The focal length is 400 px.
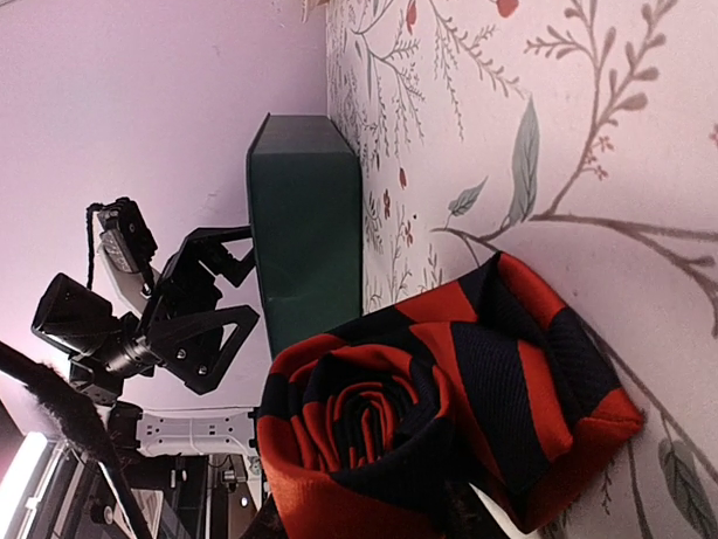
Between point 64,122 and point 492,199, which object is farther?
point 64,122

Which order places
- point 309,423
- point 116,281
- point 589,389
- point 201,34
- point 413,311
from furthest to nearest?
point 201,34
point 116,281
point 413,311
point 309,423
point 589,389

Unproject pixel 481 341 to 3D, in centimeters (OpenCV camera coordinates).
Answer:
(2.5, 1.5, 7.8)

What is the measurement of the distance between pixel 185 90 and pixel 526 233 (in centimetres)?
64.1

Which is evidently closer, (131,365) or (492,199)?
(492,199)

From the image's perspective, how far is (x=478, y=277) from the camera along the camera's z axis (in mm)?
91

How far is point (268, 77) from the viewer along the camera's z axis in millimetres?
577

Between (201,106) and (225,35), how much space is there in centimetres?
12.3

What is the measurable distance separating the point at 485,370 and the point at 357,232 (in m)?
0.239

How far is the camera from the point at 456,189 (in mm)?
119

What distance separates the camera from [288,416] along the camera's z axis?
0.087 m

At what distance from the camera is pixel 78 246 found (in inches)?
24.82

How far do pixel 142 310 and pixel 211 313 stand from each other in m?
0.084

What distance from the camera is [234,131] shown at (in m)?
0.604

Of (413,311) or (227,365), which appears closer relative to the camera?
(413,311)

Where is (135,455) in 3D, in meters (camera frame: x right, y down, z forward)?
(-0.354, 0.292, 0.515)

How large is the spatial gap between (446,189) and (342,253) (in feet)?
0.624

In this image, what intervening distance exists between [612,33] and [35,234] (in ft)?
2.862

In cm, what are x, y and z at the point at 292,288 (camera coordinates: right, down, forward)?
(-5.3, 1.5, 31.9)

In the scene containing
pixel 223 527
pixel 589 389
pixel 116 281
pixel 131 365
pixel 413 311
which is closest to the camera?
pixel 589 389

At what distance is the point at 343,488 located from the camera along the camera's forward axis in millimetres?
63

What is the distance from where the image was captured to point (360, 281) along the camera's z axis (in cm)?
33.3

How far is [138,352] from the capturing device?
1.028 feet
